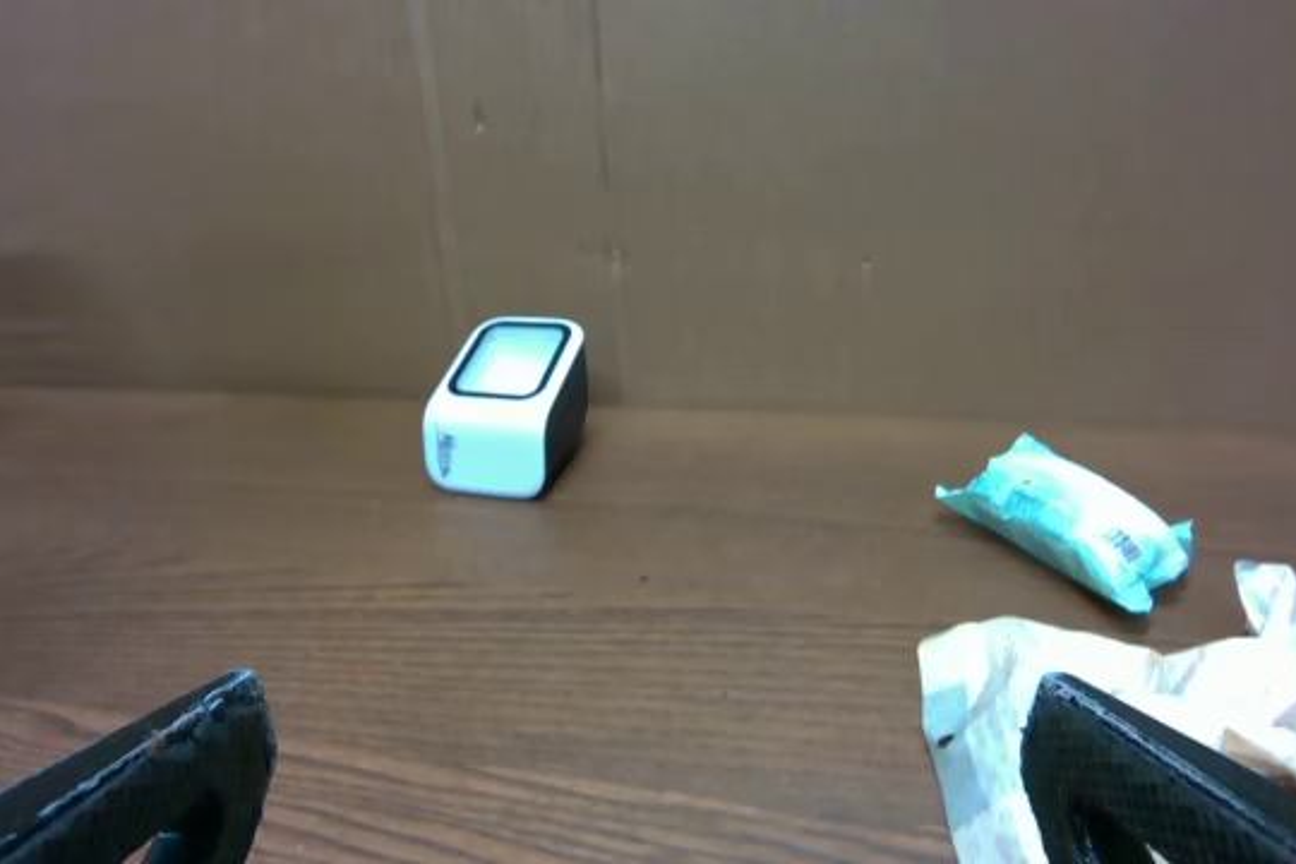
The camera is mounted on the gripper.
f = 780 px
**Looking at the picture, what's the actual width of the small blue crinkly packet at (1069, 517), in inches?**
About 2.1 in

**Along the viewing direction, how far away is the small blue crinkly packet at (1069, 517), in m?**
About 0.397 m

